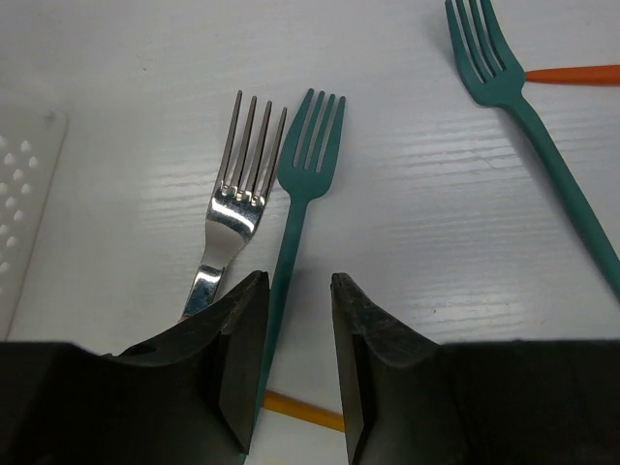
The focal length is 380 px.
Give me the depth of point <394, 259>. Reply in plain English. Point <394, 259> lies at roughly 17.0 cm from the camera.
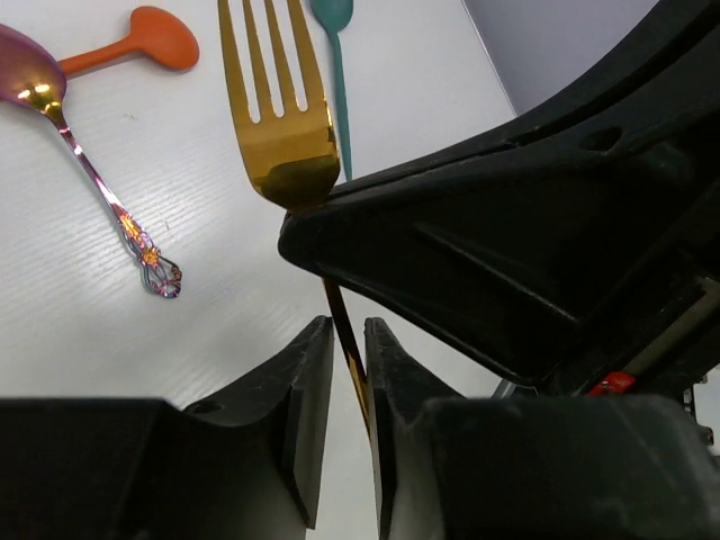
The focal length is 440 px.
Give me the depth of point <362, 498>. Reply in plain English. Point <362, 498> lies at roughly 31.5 cm from the camera.
